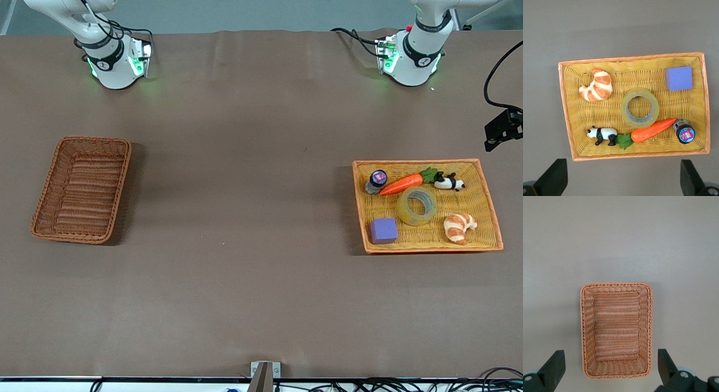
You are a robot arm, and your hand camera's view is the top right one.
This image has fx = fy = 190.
In 3D, how far are the fingertips from the tape at [625, 109]?
(A) 15 in
(B) 4 in
(C) 31 in
(D) 8 in
Answer: A
